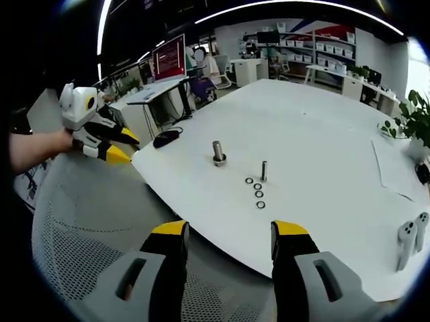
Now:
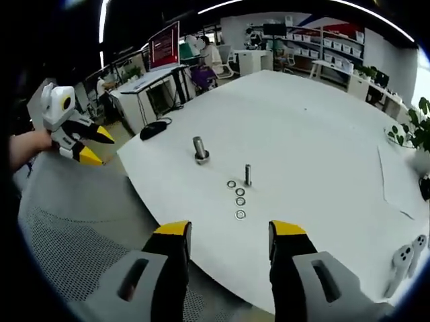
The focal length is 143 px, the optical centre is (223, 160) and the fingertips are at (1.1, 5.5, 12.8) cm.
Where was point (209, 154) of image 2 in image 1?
[226, 157]
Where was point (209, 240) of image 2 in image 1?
[234, 230]
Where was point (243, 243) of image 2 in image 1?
[266, 228]
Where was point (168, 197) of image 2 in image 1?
[191, 197]
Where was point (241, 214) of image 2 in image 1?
[261, 204]
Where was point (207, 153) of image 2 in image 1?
[224, 156]
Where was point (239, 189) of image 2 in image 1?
[256, 184]
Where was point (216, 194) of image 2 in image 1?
[235, 190]
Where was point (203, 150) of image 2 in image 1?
[221, 153]
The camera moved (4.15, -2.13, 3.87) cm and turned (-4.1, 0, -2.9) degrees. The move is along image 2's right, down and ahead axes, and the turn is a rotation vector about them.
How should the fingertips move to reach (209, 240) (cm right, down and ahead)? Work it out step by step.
In image 1: (234, 230)
Lens distortion: too large to triangulate
Depth by eye ≈ 21.1 cm
Right of the camera ≈ -2.4 cm
Down from the camera ≈ 13.5 cm
Offset = (right, down, depth) - fingertips = (-2.4, 13.5, 21.1) - (1.1, 5.5, 12.8) = (-3.5, 8.0, 8.3) cm
Is that point where the fingertips would close? no
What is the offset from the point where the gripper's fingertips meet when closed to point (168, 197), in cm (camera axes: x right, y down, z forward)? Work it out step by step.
In image 1: (191, 197)
Lens distortion: too large to triangulate
Depth by eye ≈ 28.0 cm
Right of the camera ≈ -11.6 cm
Down from the camera ≈ 7.9 cm
Offset = (right, down, depth) - fingertips = (-11.6, 7.9, 28.0) - (1.1, 5.5, 12.8) = (-12.7, 2.4, 15.2) cm
Is that point where the fingertips would close? no
